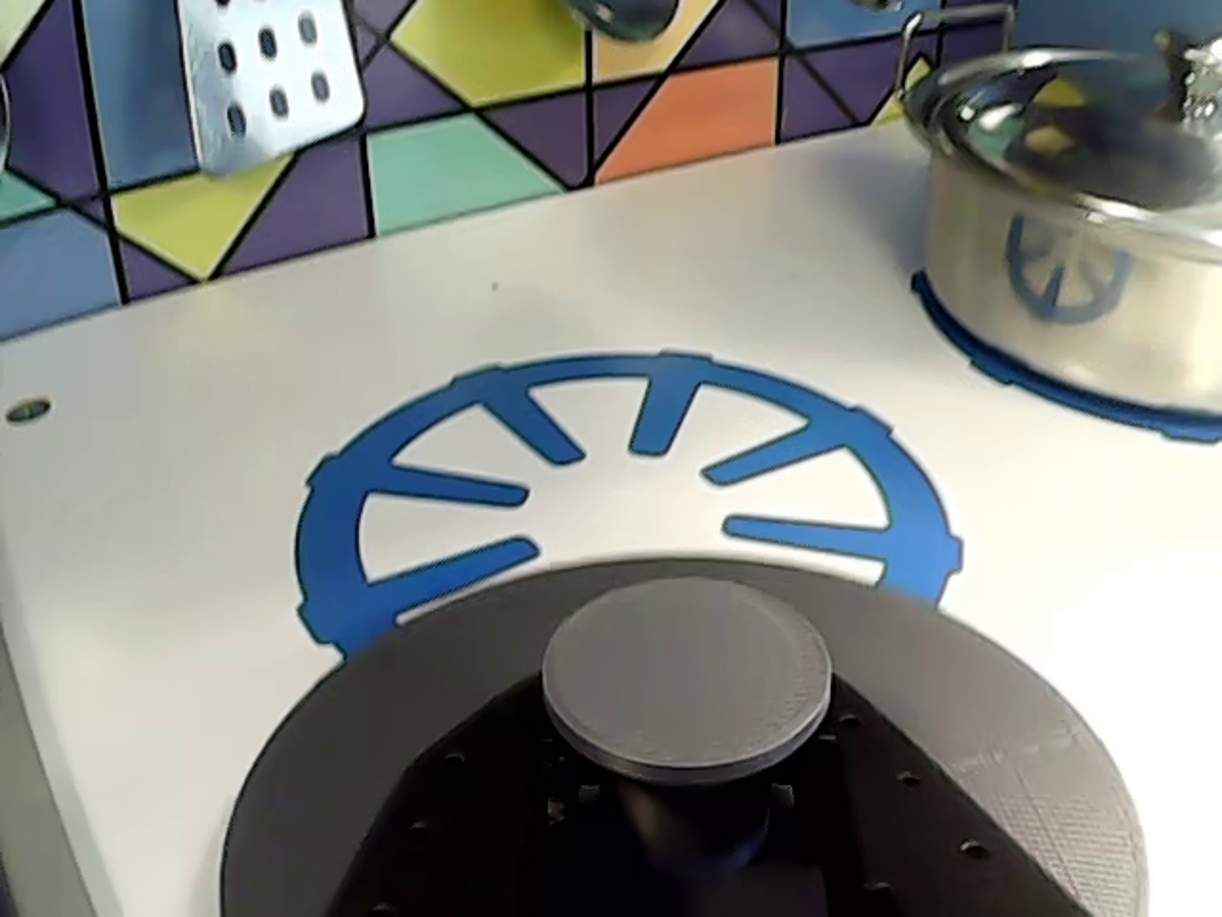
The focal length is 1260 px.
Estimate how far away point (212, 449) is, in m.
0.20
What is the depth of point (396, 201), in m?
0.27
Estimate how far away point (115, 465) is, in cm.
19.7
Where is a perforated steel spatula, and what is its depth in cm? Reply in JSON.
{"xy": [266, 75], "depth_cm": 22.2}
